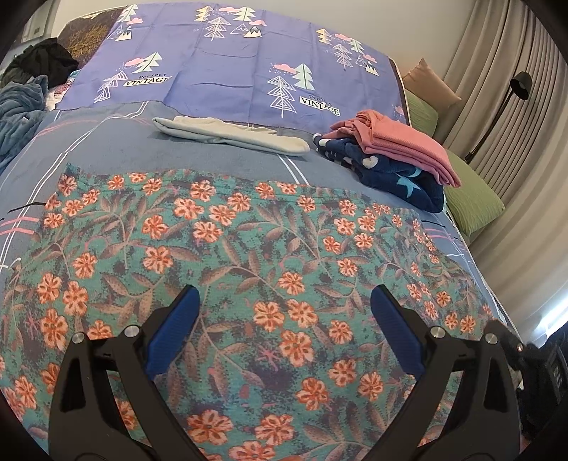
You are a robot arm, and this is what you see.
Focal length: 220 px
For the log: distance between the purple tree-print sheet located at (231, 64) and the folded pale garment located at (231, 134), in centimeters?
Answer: Around 56 cm, point to point.
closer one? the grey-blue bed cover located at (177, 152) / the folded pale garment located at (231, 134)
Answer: The grey-blue bed cover.
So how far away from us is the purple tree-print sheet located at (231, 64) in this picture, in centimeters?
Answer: Somewhere near 60 cm.
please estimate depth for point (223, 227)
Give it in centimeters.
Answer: About 16 cm from the camera.
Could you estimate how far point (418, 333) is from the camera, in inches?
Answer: Around 3 in.
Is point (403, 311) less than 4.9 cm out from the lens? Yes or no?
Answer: No.
